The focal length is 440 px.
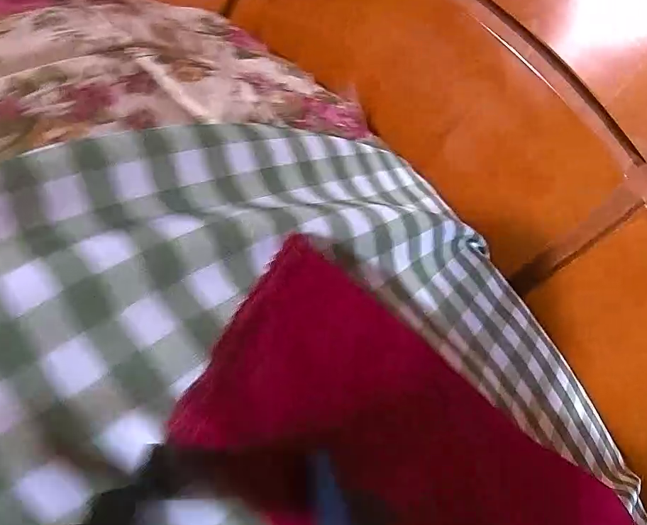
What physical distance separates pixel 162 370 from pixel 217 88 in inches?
6.97

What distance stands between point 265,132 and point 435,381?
0.149 metres

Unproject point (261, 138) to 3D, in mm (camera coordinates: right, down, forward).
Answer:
(-30, -65, 221)

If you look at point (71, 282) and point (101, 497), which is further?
point (71, 282)

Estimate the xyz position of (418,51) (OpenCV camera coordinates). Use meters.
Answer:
(0.089, -0.187, 0.350)

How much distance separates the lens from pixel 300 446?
131 millimetres

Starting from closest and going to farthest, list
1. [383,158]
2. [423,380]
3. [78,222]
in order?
[78,222]
[423,380]
[383,158]

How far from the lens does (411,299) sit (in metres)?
0.224

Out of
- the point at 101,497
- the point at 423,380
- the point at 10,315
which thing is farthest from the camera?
the point at 423,380

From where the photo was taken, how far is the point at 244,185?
0.638ft

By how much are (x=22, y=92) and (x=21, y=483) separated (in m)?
0.168

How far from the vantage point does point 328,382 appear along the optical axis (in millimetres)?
154

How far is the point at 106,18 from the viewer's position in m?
0.236

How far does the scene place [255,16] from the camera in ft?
1.279

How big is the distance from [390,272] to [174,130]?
0.126 meters

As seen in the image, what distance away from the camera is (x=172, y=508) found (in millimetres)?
98

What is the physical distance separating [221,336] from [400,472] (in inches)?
3.20

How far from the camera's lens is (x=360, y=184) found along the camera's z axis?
0.857 feet

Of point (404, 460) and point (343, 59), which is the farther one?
point (343, 59)

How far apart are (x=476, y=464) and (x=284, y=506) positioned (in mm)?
98

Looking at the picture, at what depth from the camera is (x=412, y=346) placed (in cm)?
18.9

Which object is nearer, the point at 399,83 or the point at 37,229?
the point at 37,229

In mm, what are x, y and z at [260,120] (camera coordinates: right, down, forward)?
(-32, -81, 237)
